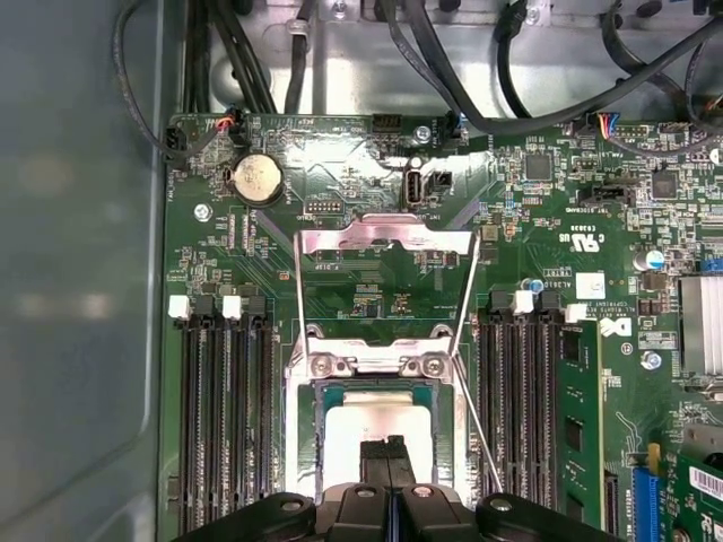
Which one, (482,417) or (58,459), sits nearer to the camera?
(58,459)

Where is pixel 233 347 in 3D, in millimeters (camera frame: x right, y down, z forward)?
(-52, 29, 184)

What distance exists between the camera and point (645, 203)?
199 mm

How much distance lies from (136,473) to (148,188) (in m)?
0.112

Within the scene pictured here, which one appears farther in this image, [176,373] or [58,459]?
[176,373]

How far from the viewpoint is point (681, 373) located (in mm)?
195

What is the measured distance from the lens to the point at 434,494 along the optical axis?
0.351ft

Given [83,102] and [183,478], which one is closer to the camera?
[83,102]

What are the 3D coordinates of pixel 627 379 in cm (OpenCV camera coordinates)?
(11.7, 4.6, 19.4)

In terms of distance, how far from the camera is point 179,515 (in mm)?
181

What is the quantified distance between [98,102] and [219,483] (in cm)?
14.9

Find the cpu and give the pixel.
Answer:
[353,442]

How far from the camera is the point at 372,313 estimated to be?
0.192 m

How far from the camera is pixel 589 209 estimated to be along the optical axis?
19.8 centimetres

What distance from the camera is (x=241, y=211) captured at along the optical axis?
192 millimetres

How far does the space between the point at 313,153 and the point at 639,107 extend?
0.524 ft

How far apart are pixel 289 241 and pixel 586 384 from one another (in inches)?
5.13

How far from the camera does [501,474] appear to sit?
18.7 cm
